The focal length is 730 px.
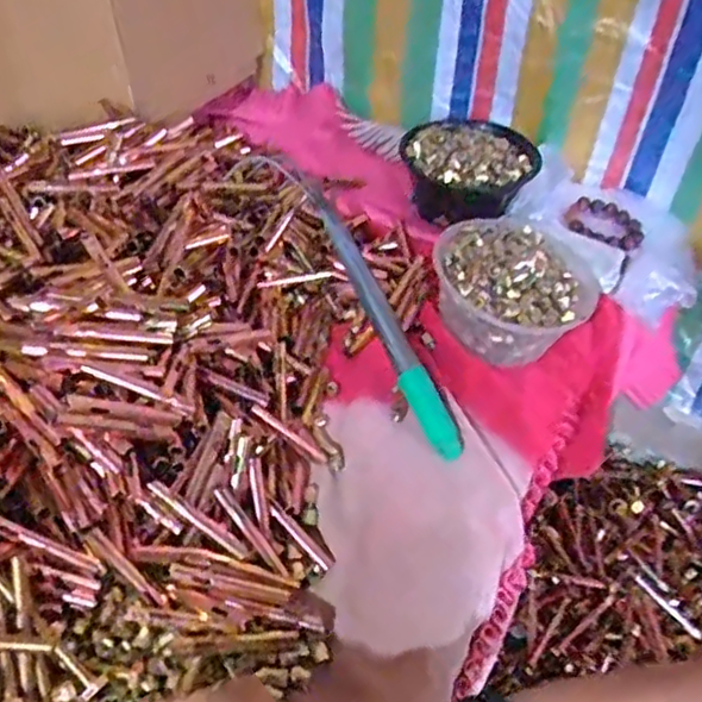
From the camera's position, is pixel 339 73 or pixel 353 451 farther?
pixel 339 73

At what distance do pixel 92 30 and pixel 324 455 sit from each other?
52.8 centimetres

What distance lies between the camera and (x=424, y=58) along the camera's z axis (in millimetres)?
945

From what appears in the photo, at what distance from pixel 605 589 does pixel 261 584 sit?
0.605m

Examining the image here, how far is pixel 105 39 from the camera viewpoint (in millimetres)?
781

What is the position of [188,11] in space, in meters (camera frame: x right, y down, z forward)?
(-0.195, -0.407, 0.879)

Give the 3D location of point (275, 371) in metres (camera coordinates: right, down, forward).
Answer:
(-0.068, 0.019, 0.651)

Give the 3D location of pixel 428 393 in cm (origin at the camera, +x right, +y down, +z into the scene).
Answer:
(6.9, 3.8, 64.7)

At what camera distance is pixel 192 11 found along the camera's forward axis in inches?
34.70

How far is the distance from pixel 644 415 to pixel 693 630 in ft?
1.108

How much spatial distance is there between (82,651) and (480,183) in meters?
0.618

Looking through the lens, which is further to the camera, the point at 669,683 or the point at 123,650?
the point at 123,650

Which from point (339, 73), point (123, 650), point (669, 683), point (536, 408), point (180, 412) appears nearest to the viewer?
point (669, 683)

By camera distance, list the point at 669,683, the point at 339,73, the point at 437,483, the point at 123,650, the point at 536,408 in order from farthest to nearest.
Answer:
the point at 339,73, the point at 536,408, the point at 437,483, the point at 123,650, the point at 669,683

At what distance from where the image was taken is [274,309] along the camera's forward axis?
71.2 centimetres

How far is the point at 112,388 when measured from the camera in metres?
0.517

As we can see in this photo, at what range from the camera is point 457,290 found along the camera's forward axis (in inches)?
27.14

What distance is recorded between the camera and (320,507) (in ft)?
1.904

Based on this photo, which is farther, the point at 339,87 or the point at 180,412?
the point at 339,87

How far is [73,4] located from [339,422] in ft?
1.751

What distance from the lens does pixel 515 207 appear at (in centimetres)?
88.8

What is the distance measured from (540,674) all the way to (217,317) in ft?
1.793

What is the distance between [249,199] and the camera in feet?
2.438
